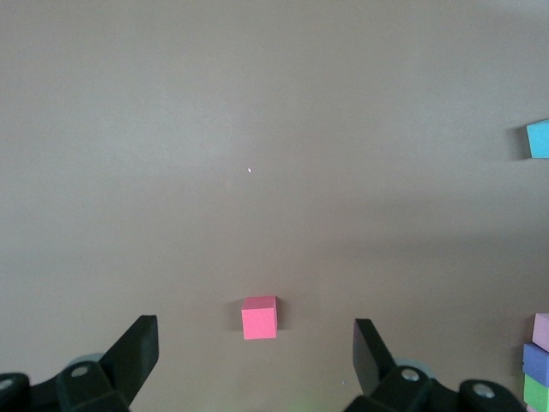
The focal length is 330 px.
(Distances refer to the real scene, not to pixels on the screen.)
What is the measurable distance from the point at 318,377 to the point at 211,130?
1.784ft

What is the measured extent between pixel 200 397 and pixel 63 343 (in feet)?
1.012

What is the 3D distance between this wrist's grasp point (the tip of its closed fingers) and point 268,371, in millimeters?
593

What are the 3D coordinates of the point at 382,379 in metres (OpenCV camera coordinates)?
(0.036, 0.058, 0.113)

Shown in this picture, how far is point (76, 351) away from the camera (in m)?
0.694

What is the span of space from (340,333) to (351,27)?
0.587 metres

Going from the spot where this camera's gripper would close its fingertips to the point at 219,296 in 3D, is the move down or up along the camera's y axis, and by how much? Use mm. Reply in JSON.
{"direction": "down", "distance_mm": 113}

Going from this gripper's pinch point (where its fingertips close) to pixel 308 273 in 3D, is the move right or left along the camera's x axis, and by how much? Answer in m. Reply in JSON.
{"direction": "right", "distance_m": 0.072}

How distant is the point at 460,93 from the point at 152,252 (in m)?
0.662

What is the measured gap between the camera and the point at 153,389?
703mm

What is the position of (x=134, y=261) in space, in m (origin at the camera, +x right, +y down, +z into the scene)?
(-0.287, 0.104, 0.665)

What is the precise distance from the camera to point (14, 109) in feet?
2.066

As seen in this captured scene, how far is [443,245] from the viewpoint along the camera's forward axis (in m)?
0.647

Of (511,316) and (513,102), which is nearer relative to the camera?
(513,102)

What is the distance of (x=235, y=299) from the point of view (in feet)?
2.200

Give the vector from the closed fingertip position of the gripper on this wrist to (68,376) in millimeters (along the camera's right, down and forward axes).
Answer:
(-52, -12, -65)

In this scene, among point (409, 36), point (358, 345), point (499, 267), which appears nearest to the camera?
point (358, 345)

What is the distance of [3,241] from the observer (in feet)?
2.182

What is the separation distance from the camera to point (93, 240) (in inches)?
26.01

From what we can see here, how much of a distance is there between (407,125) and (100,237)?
2.075 feet

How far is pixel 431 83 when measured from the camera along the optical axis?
0.608 m

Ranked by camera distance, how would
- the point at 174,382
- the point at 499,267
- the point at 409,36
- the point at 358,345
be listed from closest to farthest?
the point at 358,345 < the point at 409,36 < the point at 499,267 < the point at 174,382

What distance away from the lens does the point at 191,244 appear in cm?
65.7

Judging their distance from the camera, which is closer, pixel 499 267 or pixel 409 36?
pixel 409 36

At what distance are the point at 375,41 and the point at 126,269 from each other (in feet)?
2.119

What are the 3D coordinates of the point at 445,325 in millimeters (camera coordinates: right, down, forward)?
(341, 235, 668)

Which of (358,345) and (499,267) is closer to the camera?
(358,345)
